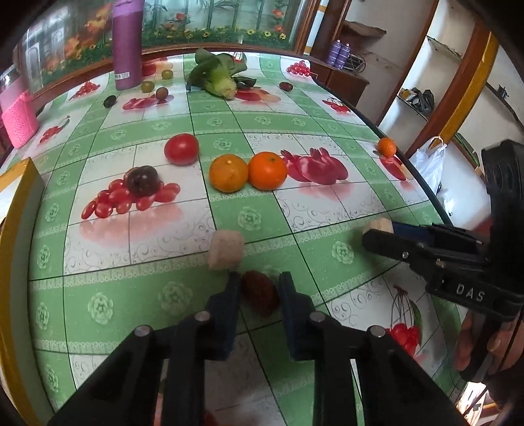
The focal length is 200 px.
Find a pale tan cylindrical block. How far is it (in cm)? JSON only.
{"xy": [226, 250], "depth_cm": 12.1}
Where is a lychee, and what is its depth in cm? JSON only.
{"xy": [260, 292], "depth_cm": 11.0}
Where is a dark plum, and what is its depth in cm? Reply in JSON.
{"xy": [143, 180], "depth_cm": 13.6}
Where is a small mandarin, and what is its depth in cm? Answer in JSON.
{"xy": [386, 146], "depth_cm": 27.0}
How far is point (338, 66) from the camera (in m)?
0.962
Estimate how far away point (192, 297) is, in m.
0.117
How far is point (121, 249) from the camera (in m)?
0.121
